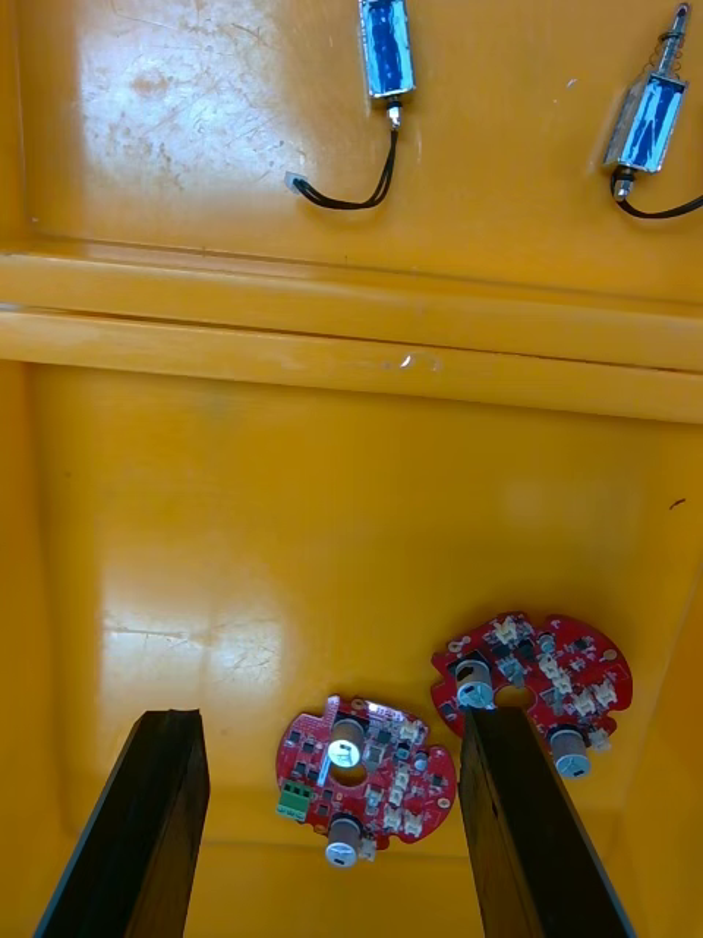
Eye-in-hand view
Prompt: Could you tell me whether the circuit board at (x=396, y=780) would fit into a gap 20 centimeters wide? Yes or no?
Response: yes

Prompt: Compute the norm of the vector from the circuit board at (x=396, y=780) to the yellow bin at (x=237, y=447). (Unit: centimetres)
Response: around 18 centimeters

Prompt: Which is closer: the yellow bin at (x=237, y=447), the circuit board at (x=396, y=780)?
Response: the yellow bin

